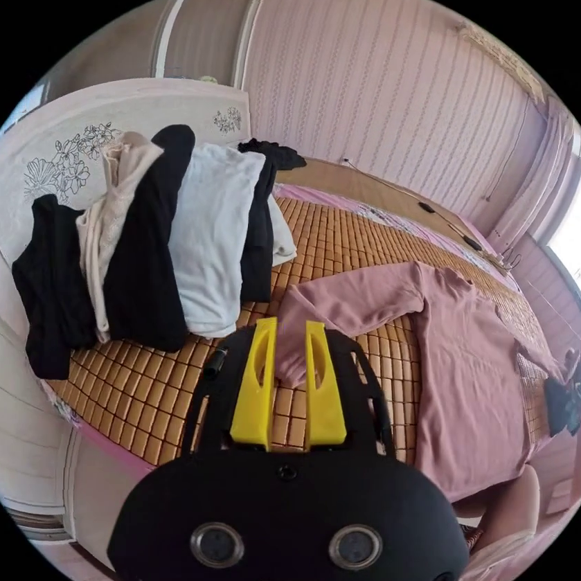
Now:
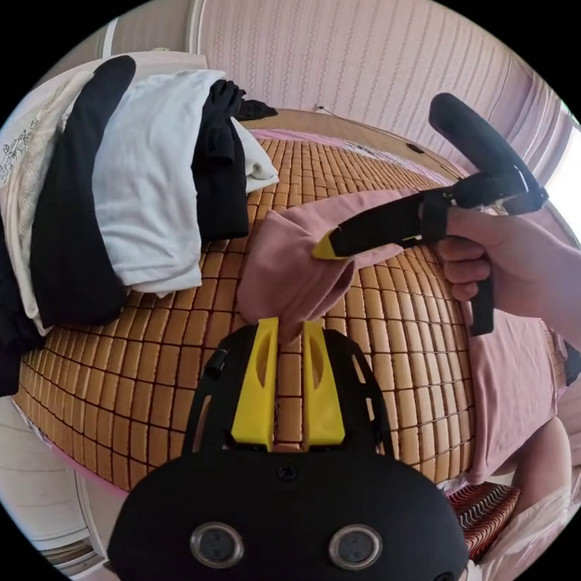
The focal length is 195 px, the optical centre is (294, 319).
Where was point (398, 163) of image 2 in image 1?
[404, 228]
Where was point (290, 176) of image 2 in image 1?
[306, 246]
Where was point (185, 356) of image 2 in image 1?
hidden
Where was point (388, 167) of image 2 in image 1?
[393, 233]
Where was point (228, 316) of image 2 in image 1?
hidden
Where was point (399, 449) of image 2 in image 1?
hidden
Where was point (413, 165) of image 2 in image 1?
[419, 229]
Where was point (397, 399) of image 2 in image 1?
hidden
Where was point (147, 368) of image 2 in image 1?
[190, 383]
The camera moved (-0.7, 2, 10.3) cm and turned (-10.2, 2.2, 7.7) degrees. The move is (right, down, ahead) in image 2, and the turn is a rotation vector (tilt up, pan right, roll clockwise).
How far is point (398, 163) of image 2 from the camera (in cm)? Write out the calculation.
In image 1: (404, 228)
Lens distortion: too large to triangulate
Depth ≈ 51.5 cm
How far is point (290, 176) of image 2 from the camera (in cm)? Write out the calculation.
In image 1: (306, 246)
Lens distortion: too large to triangulate
Depth ≈ 32.8 cm
